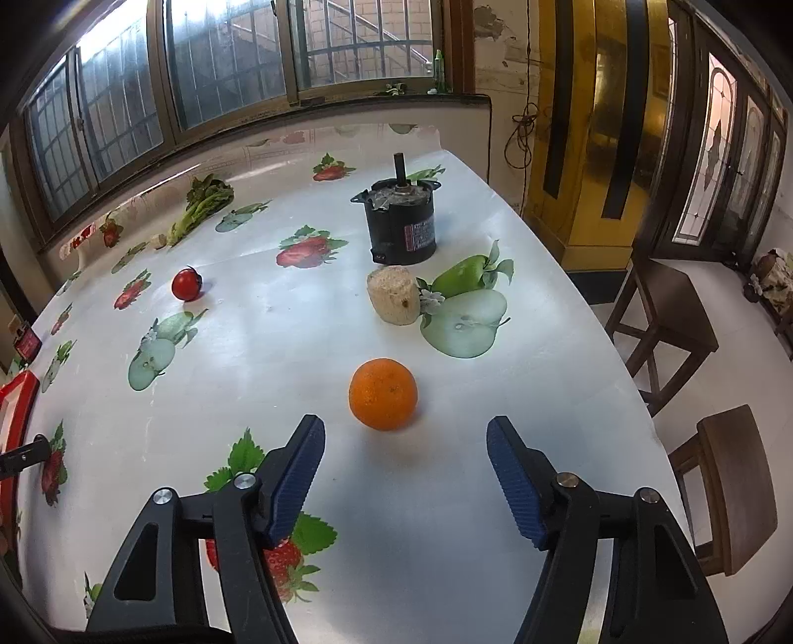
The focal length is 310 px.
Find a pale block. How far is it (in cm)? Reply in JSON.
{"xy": [393, 294], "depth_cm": 19.4}
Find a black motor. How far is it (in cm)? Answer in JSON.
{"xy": [401, 223], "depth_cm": 22.6}
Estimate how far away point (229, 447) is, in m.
0.15
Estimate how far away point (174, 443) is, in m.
0.15
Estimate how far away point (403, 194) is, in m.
0.23
